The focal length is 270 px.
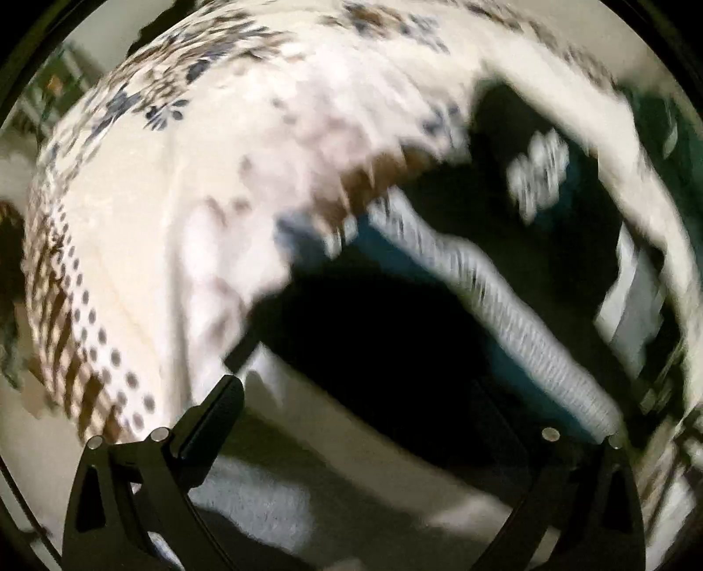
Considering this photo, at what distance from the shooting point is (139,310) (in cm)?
11.9

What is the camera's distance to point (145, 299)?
0.391ft

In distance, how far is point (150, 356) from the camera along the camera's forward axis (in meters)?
0.117
